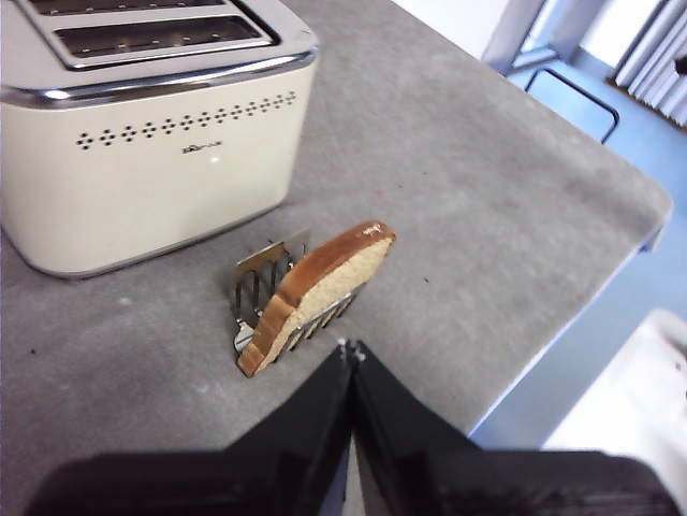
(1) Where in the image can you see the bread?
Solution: column 319, row 288
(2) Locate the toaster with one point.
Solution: column 141, row 151
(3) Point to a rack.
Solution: column 263, row 282
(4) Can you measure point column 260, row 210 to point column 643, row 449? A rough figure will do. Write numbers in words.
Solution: Forty-two centimetres
